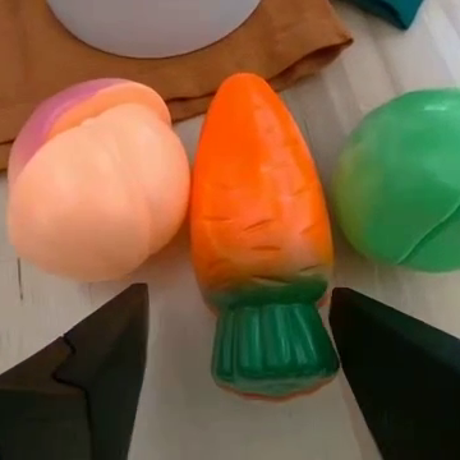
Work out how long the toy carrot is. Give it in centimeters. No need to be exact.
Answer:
9 centimetres.
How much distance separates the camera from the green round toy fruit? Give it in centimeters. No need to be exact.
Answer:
10 centimetres.
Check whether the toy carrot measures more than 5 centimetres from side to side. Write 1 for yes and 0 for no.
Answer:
0
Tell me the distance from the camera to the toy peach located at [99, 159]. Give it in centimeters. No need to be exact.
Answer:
10 centimetres.
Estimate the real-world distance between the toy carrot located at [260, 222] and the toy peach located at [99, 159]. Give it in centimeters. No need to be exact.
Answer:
4 centimetres.
